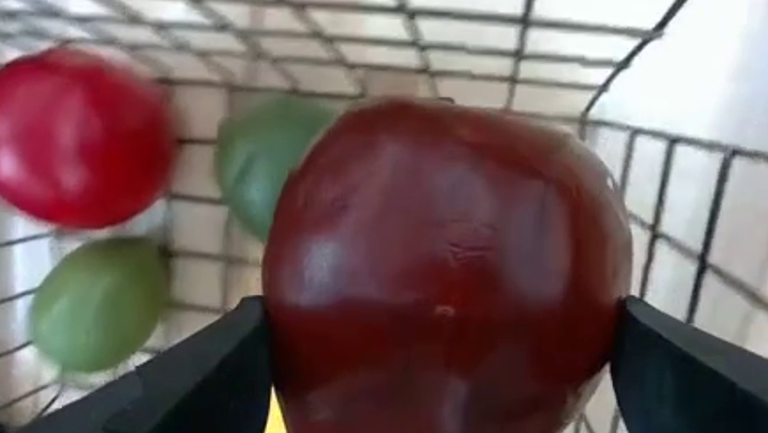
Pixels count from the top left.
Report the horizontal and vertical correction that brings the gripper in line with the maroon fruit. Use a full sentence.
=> In the wrist camera view, aligning the jaws with the maroon fruit takes a move of 0.003 metres left and 0.015 metres up.
